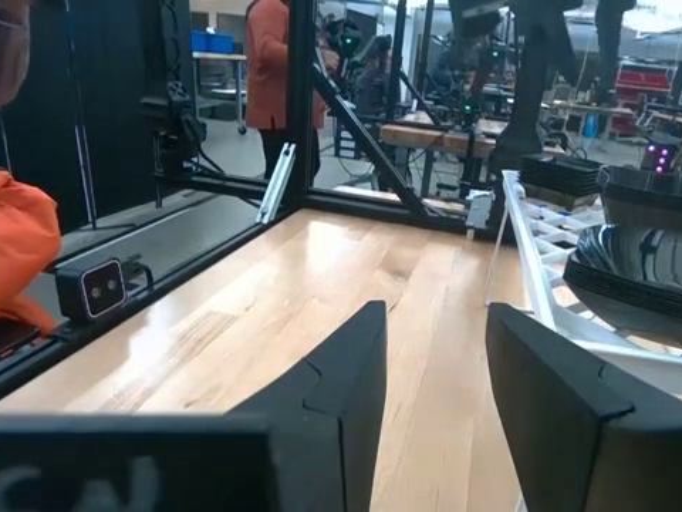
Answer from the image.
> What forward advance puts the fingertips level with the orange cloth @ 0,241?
It's 0.274 m.
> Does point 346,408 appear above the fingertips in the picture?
No.
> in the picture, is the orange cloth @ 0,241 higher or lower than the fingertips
In the picture, the orange cloth @ 0,241 appears higher than the fingertips.
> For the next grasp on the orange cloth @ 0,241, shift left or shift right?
The orange cloth @ 0,241? left.
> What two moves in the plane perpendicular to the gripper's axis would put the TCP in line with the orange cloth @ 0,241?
Go 0.348 m to the left and 0.068 m down.
